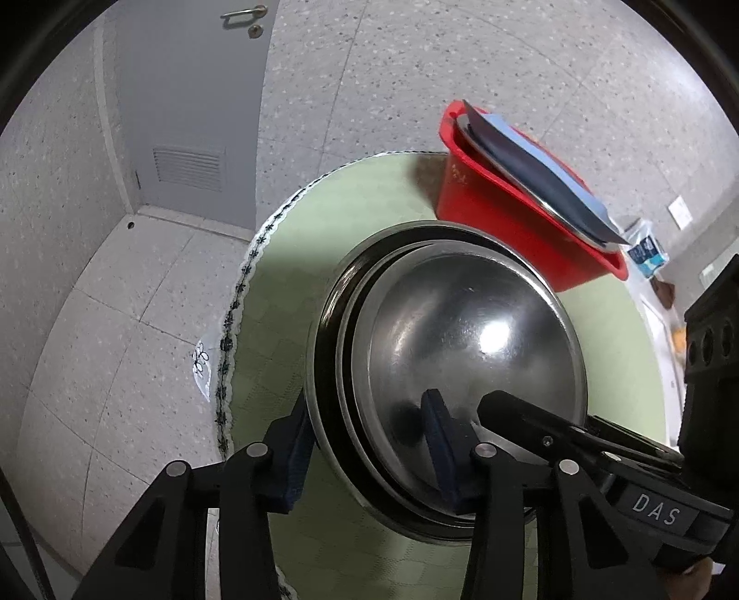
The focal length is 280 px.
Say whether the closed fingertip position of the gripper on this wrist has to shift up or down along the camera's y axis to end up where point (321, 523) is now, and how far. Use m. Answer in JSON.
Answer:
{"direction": "down", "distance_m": 0.086}

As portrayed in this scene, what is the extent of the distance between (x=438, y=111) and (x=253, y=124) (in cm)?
74.7

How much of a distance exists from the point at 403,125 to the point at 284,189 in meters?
0.620

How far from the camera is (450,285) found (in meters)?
0.134

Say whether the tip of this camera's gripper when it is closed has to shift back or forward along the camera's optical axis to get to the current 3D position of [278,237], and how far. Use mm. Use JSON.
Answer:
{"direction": "forward", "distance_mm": 92}

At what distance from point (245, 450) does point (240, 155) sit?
55.57 inches

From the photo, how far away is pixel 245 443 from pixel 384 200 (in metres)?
0.252

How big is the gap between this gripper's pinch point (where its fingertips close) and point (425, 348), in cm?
3.3

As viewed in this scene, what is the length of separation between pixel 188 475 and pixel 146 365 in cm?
140.4

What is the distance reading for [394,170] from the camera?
31.2 centimetres

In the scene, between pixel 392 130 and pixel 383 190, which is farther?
pixel 392 130

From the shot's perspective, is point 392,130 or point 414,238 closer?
point 414,238

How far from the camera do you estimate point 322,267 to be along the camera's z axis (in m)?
0.221

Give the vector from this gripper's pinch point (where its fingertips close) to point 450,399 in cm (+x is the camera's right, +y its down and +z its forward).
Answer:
(3.8, 0.3, 0.0)

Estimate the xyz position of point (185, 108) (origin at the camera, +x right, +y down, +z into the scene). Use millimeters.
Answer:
(-851, -970, 827)

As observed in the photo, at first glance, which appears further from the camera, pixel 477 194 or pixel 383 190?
pixel 383 190

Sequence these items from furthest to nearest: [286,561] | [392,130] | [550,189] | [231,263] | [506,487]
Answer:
[231,263], [392,130], [550,189], [286,561], [506,487]

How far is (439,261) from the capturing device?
0.421 feet

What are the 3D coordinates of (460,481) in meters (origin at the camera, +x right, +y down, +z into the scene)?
(0.025, 0.044, 0.068)

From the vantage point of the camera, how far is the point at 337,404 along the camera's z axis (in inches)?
3.93

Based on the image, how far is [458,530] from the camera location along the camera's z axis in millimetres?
90

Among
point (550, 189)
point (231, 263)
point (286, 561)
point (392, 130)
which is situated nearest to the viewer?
point (286, 561)

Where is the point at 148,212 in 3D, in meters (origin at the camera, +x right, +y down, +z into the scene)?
(-1.499, -0.729, 1.400)

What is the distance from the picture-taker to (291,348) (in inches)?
7.29

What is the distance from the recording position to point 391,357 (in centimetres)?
12.1

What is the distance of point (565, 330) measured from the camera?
0.145 meters

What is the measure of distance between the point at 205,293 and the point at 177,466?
149.4 cm
